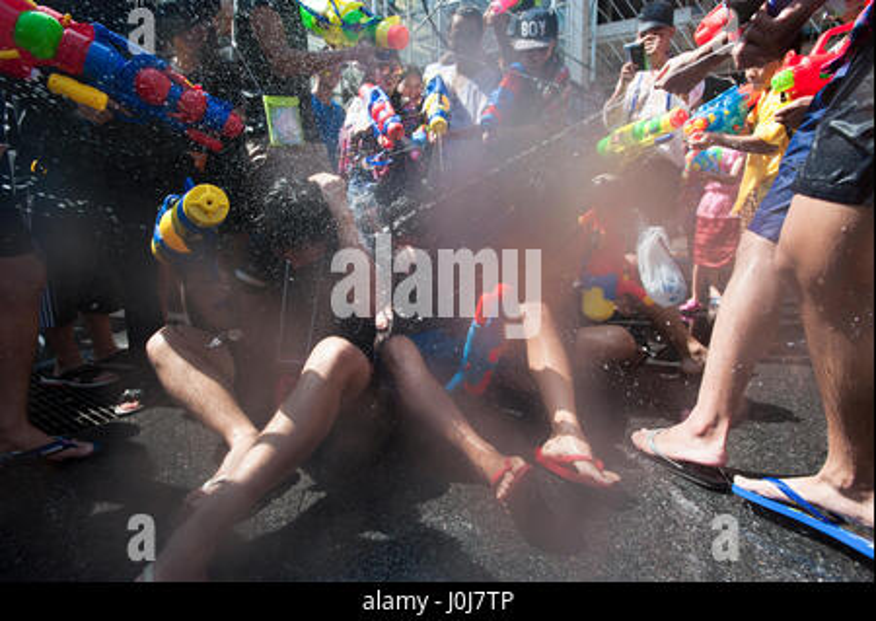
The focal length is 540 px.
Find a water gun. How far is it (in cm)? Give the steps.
Pixel: (483, 343)
Edges: (468, 392), (501, 283)
Span in the image = √((501 - 468)² + (392 - 283)²) = 114 px
Real span ≈ 31.5 cm
Distance = focal length · real span / span in the image = 540 · 31.5 / 114 = 149.2 cm
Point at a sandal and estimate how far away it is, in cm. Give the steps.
Pixel: (80, 378)
Edges: (39, 380), (117, 376)
Span in the image = √((117 - 39)² + (380 - 376)²) = 78 px
Real span ≈ 29.4 cm
Distance = focal length · real span / span in the image = 540 · 29.4 / 78 = 203.5 cm
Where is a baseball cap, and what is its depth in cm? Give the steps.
Pixel: (534, 28)
Edges: (509, 36), (557, 22)
Span in the image = √((557 - 509)² + (36 - 22)²) = 50 px
Real span ≈ 20.9 cm
Distance = focal length · real span / span in the image = 540 · 20.9 / 50 = 225.7 cm
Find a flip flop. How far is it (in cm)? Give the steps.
Pixel: (690, 468)
Edges: (649, 446), (729, 487)
Span in the image = √((729 - 649)² + (487 - 446)²) = 90 px
Real span ≈ 20.9 cm
Distance = focal length · real span / span in the image = 540 · 20.9 / 90 = 125.4 cm
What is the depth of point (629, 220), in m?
2.217
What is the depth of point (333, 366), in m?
1.229
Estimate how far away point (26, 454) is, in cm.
137.7
